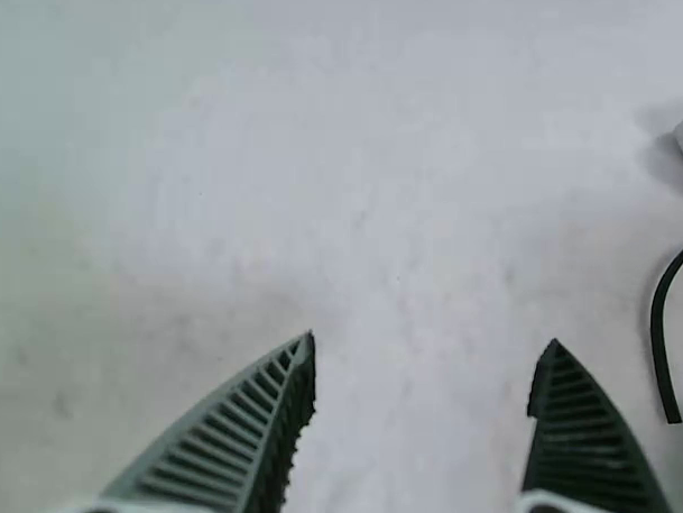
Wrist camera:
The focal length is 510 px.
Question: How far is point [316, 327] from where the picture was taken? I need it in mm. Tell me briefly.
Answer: Somewhere near 208 mm.

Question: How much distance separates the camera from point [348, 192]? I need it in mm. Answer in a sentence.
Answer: I'd say 231 mm.

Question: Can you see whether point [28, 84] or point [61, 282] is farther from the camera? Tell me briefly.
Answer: Farther: point [28, 84]

